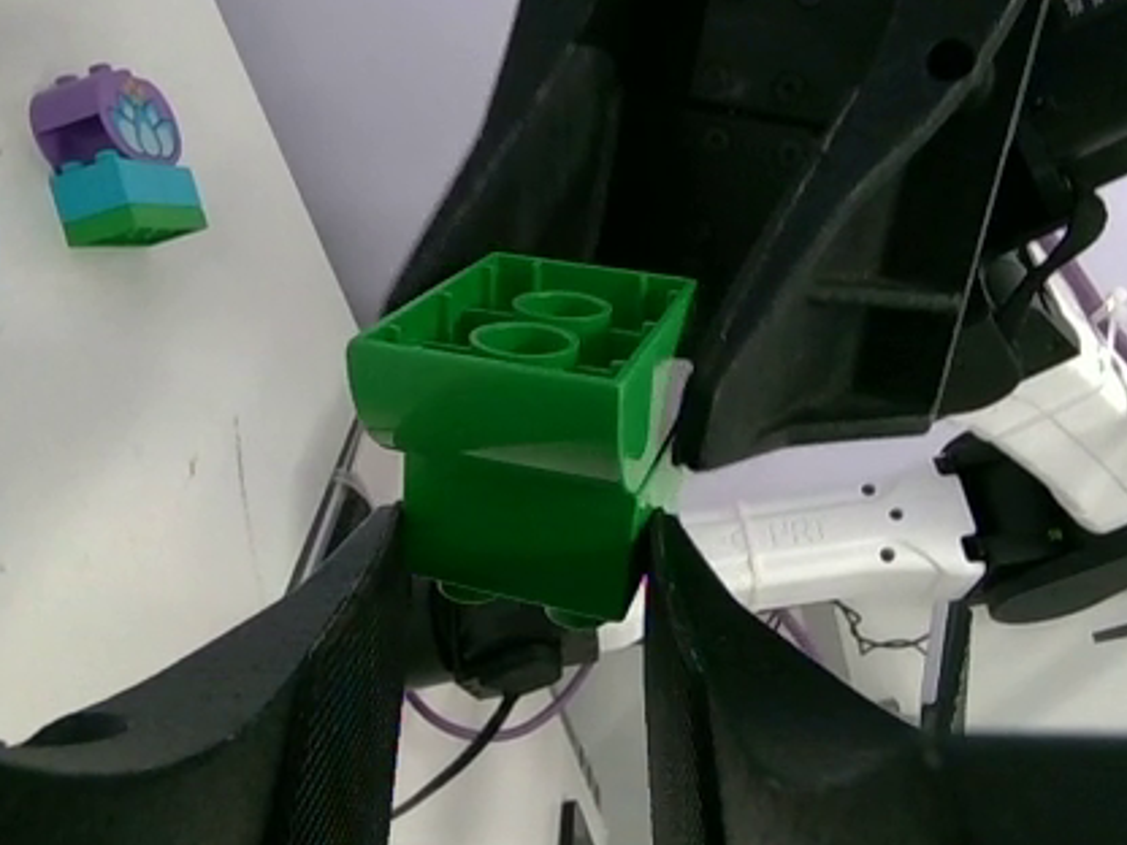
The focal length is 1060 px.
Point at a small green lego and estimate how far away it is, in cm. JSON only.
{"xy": [524, 383], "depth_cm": 11.5}
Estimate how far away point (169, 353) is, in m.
0.49
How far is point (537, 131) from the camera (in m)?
0.17
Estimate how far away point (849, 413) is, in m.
0.18
